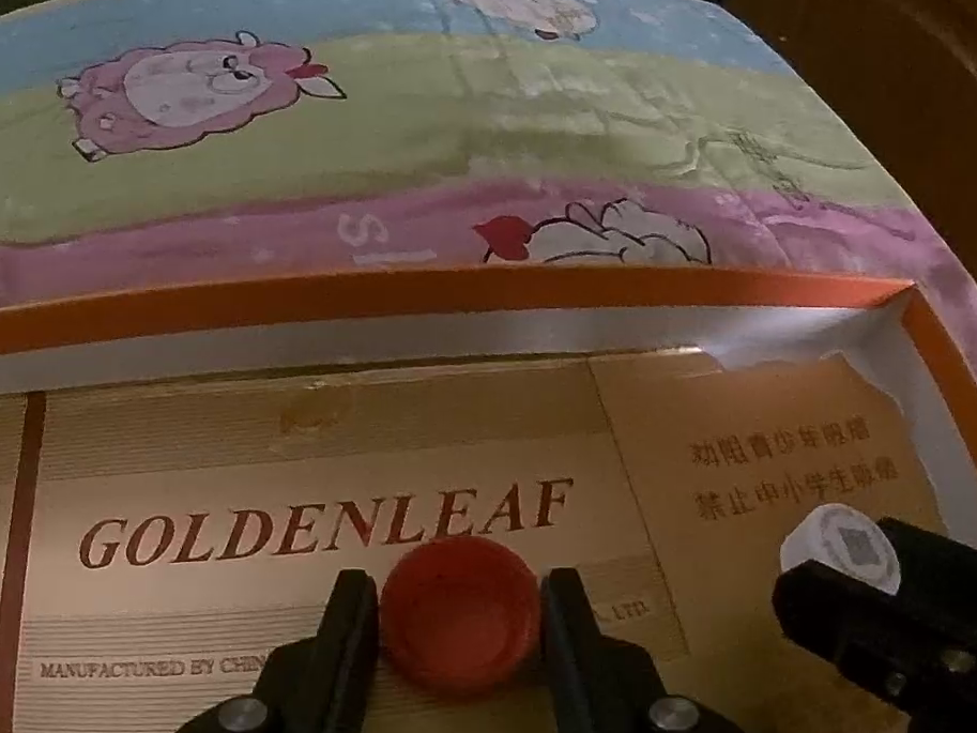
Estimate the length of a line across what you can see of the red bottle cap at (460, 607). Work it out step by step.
Physical span ≈ 3.2 cm
Opposite edges: (460, 534), (460, 699)
Apparent span = 699 − 534 = 165 px
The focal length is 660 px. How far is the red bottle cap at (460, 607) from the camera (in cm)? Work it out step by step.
Depth = focal length × physical span / apparent span = 660 × 3.2 / 165 = 12.8 cm
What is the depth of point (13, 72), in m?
0.243
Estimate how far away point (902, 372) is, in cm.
17.7
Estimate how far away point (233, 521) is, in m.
0.136
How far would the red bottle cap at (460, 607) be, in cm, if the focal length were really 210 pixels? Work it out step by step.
Depth = focal length × physical span / apparent span = 210 × 3.2 / 165 = 4.1 cm
